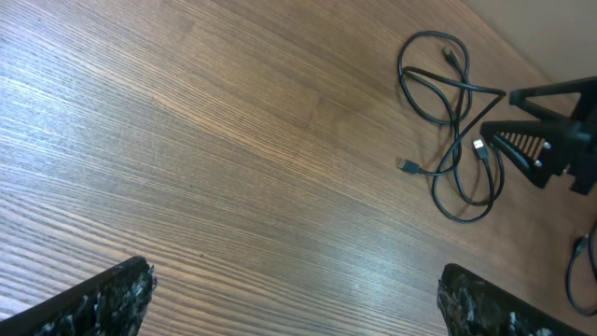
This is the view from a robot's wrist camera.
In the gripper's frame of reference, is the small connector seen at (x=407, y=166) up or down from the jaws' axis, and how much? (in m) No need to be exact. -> Down by 0.11m.
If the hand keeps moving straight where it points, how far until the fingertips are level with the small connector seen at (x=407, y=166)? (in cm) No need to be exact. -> 31cm.
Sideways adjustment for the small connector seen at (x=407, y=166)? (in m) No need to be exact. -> Right by 0.15m.
